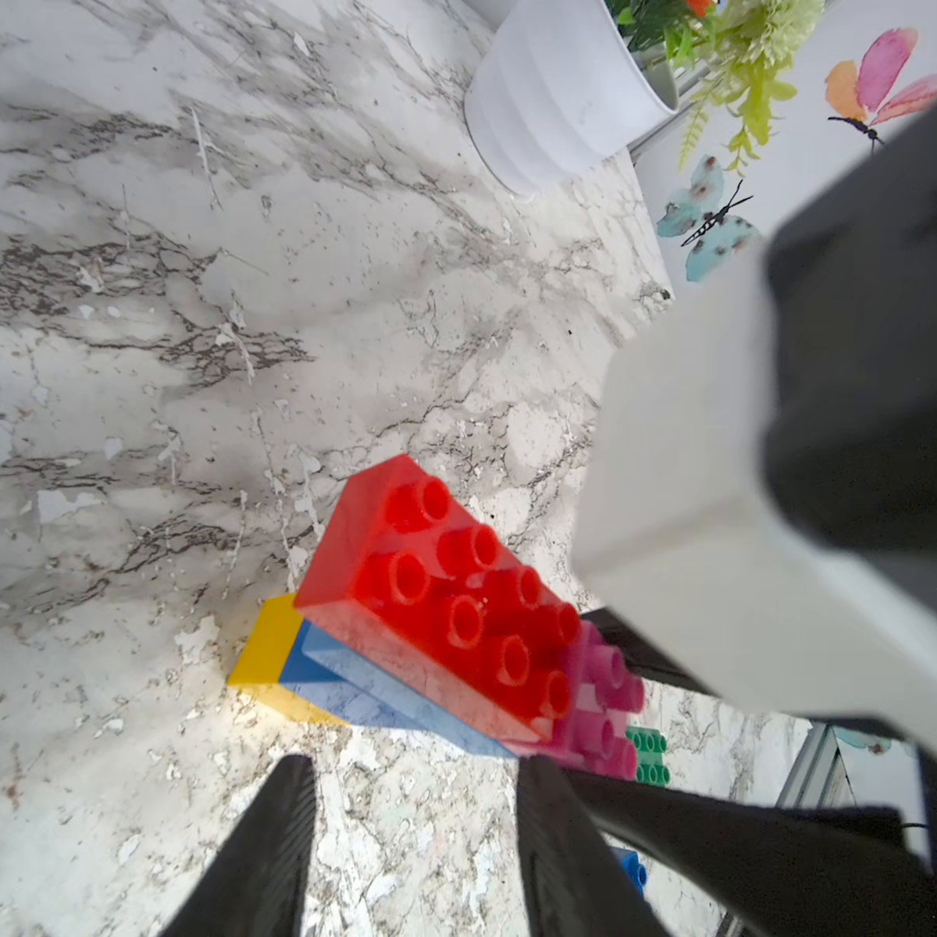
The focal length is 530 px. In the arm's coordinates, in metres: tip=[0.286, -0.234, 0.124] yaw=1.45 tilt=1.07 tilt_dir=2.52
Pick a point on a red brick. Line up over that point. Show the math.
Red brick: at (433, 599)
Going straight down, the gripper lands at: (185, 752)
Gap right in the picture ~ -0.001 m
Gap up in the picture ~ 0.029 m
Picture right, in the arm's axes = (cos(yaw), sin(yaw)) = (cos(1.45), sin(1.45)) = (0.121, 0.993)
Picture up, in the arm's axes = (-sin(yaw), cos(yaw)) = (-0.993, 0.121)
Move = gap right * picture right + gap up * picture up = -0.001 * (0.121, 0.993) + 0.029 * (-0.993, 0.121) = (-0.029, 0.003) m
Goal = tip + move = (0.286, -0.234) + (-0.029, 0.003) = (0.257, -0.231) m
Distance to move = sqrt((-0.029)**2 + 0.003**2) = 0.029 m
Lined up before moving (within 0.02 m)? 0.029 >= 0.02, so no
